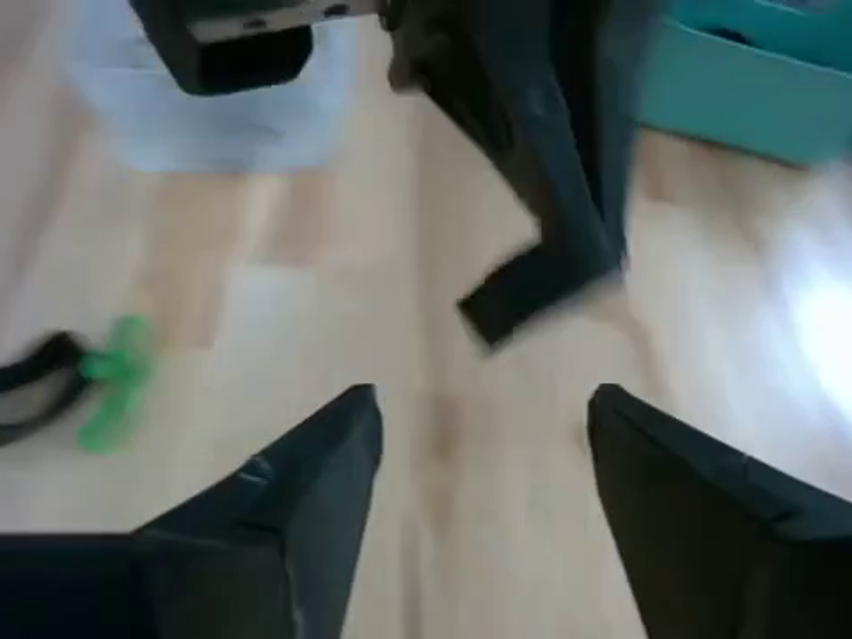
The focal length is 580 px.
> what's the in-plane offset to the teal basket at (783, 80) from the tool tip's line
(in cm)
right 20.1 cm, up 6.6 cm
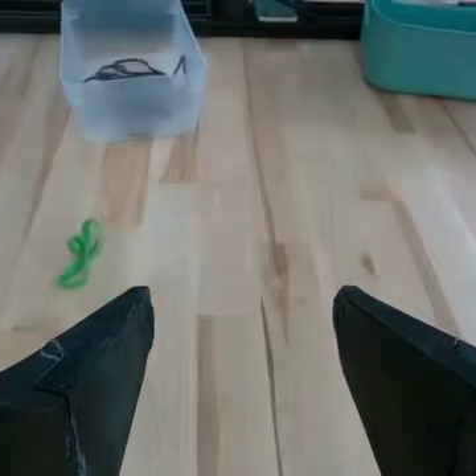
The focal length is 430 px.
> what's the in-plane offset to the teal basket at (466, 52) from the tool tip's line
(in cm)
right 24.2 cm, up 7.5 cm
